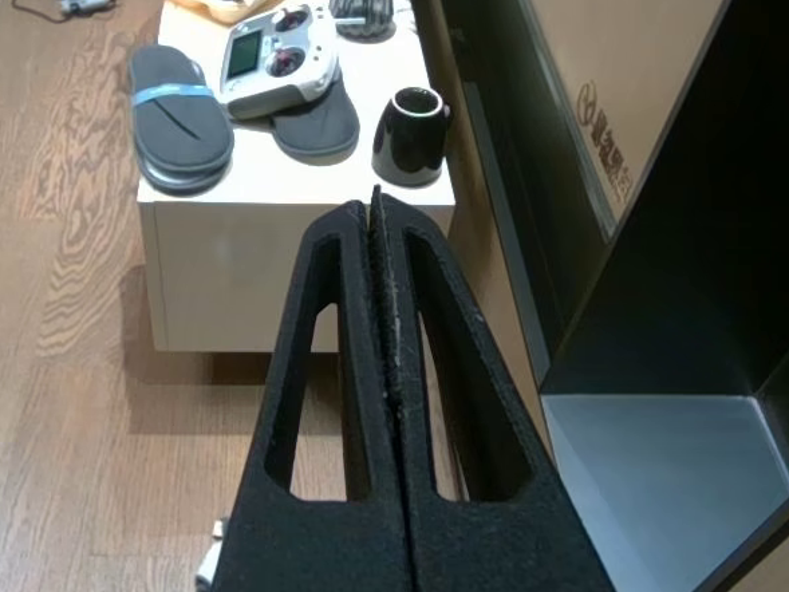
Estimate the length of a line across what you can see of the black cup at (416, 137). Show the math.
True size ≈ 8.2 cm
Endpoints: (377, 130), (444, 142)
Size in the image = √((444 − 377)² + (142 − 130)²) = 68 px
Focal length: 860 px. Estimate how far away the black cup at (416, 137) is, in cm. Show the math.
Distance from the camera = focal length × true size / size in the image = 860 × 8.2 / 68 = 103.7 cm
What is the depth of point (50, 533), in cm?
114.5
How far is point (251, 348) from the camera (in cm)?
123.1
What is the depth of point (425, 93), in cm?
103.0
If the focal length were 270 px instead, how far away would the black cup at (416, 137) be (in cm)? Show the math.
Distance from the camera = focal length × true size / size in the image = 270 × 8.2 / 68 = 32.6 cm
